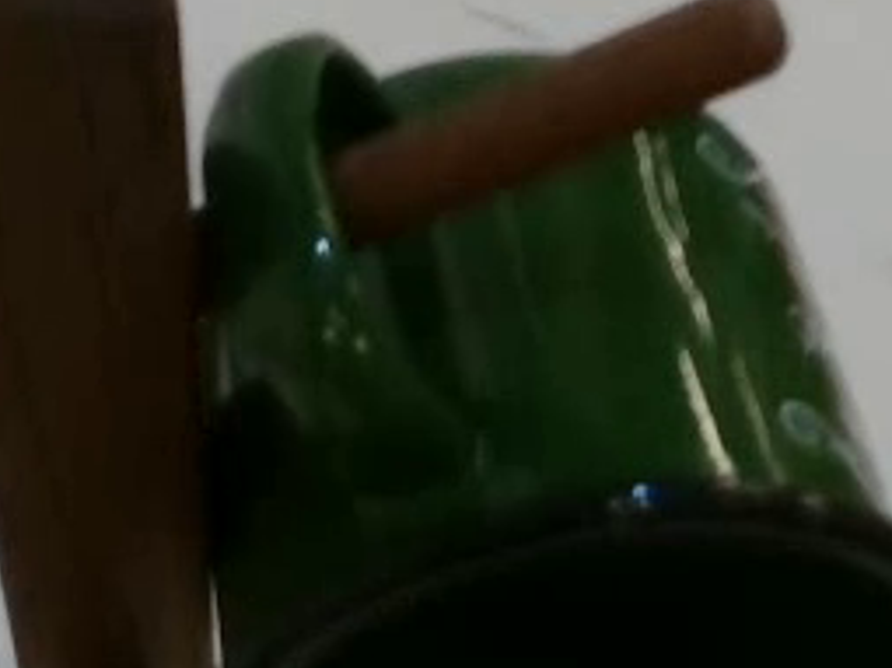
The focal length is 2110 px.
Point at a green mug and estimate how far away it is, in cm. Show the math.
Position in the image: (554, 550)
Edges: (211, 479), (872, 486)
Apparent size = sqrt((872 - 211)^2 + (486 - 479)^2) = 661 px
Physical size ≈ 7.0 cm
Depth = focal length * physical size / apparent size = 2110 * 7.0 / 661 = 22.3 cm
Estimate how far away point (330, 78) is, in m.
0.213
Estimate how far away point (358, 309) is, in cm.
20.0
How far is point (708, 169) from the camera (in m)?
0.237
